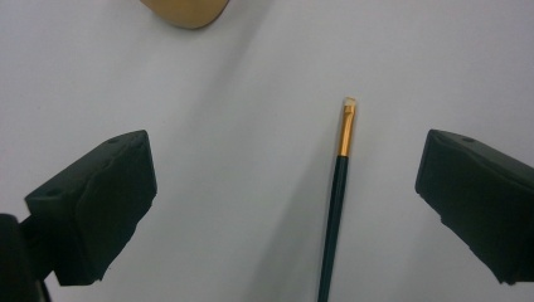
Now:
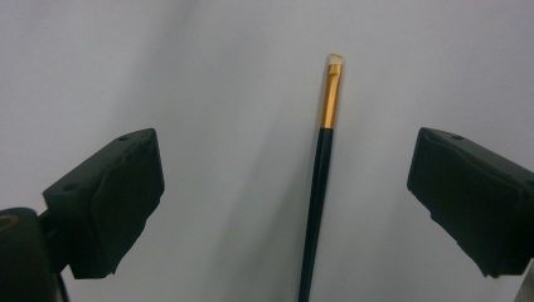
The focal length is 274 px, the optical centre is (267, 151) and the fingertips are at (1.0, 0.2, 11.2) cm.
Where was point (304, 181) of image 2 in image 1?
[322, 201]
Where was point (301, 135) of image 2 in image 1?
[321, 161]
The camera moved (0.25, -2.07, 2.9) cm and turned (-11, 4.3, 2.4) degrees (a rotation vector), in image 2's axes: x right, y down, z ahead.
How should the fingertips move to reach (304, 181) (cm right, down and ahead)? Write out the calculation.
In image 1: (322, 201)
Lens distortion: small
Without the rotation = (322, 201) rotated by (11, -4.3, -2.4) degrees = (301, 146)
Shift in y = 146 − 181 = -35 px
Pixels from centre = 146 − 151 = -5 px
Depth = (focal length × move down − pixels from centre × move ahead) / shift = (274 × (-2.07) − (-5) × 2.9) / (-35) = (-567.18 − (-14.5)) / (-35) = -552.68 / (-35) = 15.8 cm
Right of the camera = (x − centre x) × depth / focal length = (304 − 267) × 15.8 / 274 = 2.1 cm
Down from the camera = (y − centre y) × depth / focal length = (181 − 151) × 15.8 / 274 = 1.7 cm
From the fingertips = (right, down, depth) − fingertips = (2.1, 1.7, 15.8) − (1.0, 0.2, 11.2) = (1.1, 1.5, 4.6) cm
Between the fingers? no
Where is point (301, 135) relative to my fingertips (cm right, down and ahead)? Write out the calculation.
In image 1: (321, 161)
Lens distortion: small
Without the rotation = (321, 161) rotated by (11, -4.3, -2.4) degrees = (300, 106)
Shift in y = 106 − 135 = -29 px
Pixels from centre = 106 − 151 = -45 px
Depth = (focal length × move down − pixels from centre × move ahead) / shift = (274 × (-2.07) − (-45) × 2.9) / (-29) = (-567.18 − (-130.5)) / (-29) = -436.68 / (-29) = 15.1 cm
Right of the camera = (x − centre x) × depth / focal length = (301 − 267) × 15.1 / 274 = 1.9 cm
Down from the camera = (y − centre y) × depth / focal length = (135 − 151) × 15.1 / 274 = -0.9 cm
From the fingertips = (right, down, depth) − fingertips = (1.9, -0.9, 15.1) − (1.0, 0.2, 11.2) = (0.9, -1.1, 3.9) cm
Between the fingers? no
